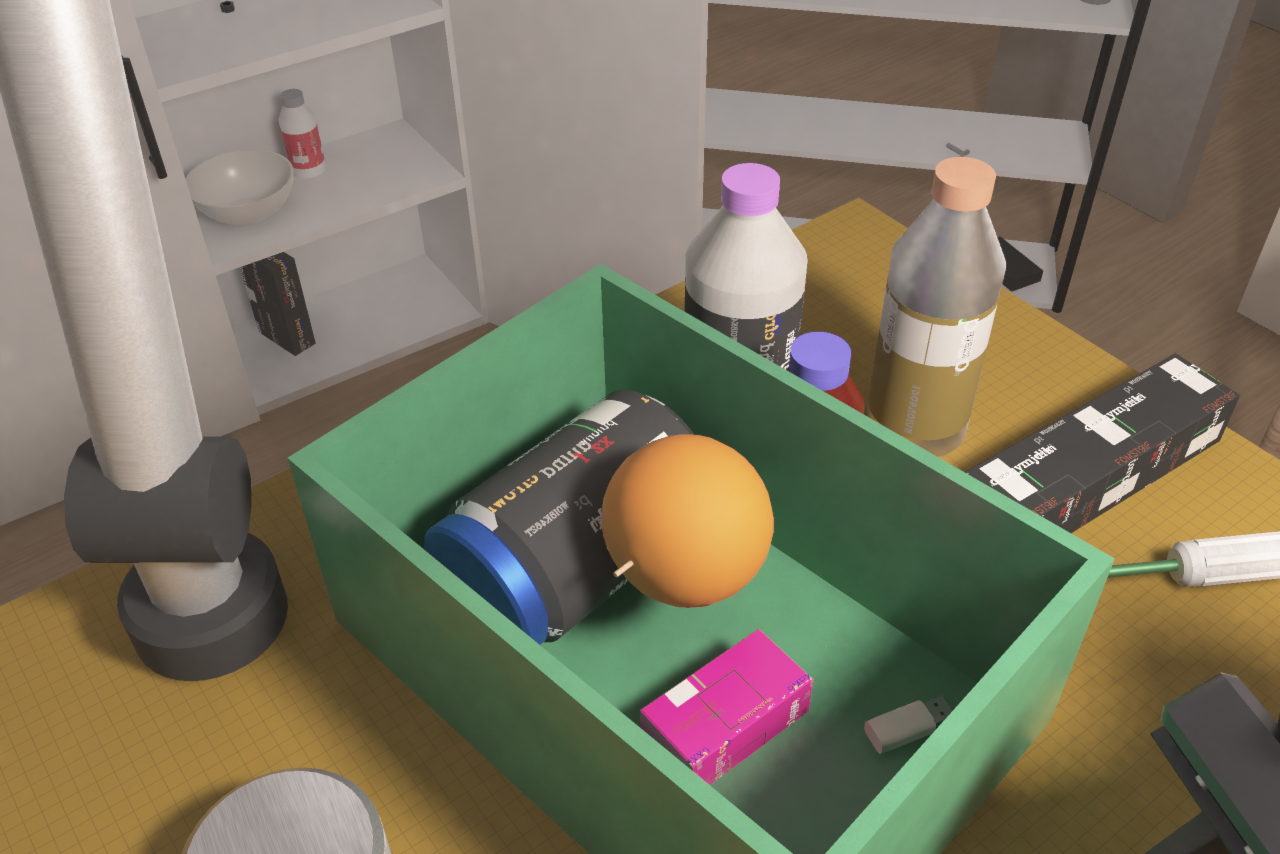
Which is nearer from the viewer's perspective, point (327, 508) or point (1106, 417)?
point (327, 508)

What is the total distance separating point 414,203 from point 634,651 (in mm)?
1218

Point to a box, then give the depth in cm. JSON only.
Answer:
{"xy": [729, 707], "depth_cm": 56.0}

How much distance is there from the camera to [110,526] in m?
0.544

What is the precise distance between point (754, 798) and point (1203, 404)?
348 mm

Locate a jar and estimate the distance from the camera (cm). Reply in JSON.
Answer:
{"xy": [550, 518], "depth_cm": 57.5}

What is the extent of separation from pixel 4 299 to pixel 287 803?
1.144m

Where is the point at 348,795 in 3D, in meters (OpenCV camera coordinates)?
(-0.125, 0.158, 0.526)

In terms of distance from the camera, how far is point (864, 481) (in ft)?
1.910

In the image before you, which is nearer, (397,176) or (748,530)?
(748,530)

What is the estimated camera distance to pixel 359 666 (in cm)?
61.6

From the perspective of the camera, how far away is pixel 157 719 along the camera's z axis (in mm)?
595

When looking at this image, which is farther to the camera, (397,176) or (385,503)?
(397,176)

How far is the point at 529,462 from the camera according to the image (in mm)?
601

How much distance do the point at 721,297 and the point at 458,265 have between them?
131.4cm

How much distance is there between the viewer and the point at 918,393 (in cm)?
68.3

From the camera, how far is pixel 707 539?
1.727ft

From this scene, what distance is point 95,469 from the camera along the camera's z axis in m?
0.547

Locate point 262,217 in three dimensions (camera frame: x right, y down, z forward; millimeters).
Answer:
(-503, -279, 1635)
